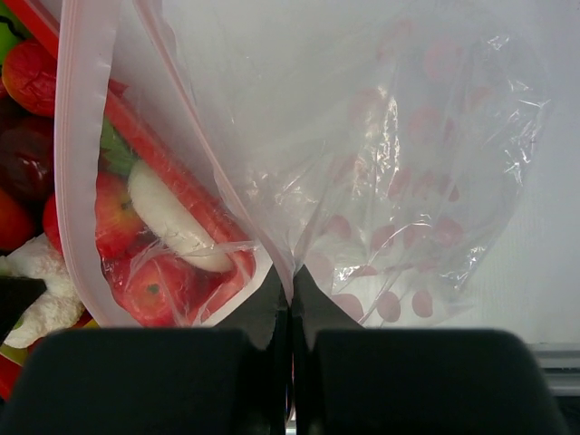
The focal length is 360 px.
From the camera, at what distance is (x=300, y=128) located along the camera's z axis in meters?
0.33

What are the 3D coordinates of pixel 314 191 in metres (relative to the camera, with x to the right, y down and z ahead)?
(0.020, -0.028, 0.335)

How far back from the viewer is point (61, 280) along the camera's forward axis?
12.48 inches

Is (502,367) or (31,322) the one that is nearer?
(502,367)

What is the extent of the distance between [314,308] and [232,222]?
8.64 inches

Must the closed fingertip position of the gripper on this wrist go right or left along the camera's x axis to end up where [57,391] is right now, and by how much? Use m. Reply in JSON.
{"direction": "left", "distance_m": 0.019}

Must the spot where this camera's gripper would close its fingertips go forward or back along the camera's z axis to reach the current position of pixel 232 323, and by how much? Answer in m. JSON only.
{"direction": "back", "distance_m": 0.067}

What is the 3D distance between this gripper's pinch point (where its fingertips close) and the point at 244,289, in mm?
148

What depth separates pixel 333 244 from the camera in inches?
13.36

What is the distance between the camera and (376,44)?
308 mm

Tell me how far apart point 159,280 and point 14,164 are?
164 millimetres

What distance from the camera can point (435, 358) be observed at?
32 millimetres

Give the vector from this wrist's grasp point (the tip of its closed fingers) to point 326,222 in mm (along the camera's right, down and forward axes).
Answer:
(33, -18, 187)

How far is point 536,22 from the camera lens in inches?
11.22

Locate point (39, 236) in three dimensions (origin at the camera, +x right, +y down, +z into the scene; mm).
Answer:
(-240, 15, 332)

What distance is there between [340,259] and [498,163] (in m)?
0.16

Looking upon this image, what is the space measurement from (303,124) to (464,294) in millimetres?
220

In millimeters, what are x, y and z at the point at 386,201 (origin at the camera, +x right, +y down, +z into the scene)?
(85, -18, 324)

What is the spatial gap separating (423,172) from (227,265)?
19.1 centimetres

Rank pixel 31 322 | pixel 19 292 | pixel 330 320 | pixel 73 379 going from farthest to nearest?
pixel 31 322, pixel 19 292, pixel 330 320, pixel 73 379

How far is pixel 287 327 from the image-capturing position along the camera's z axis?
3.53 inches

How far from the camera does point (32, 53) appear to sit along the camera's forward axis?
0.29m

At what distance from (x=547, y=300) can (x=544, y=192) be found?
10.0cm

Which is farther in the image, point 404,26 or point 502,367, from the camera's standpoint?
point 404,26

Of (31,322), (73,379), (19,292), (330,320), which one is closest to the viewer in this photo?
(73,379)

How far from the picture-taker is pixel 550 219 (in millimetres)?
309

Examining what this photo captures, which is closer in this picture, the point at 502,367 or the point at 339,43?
the point at 502,367
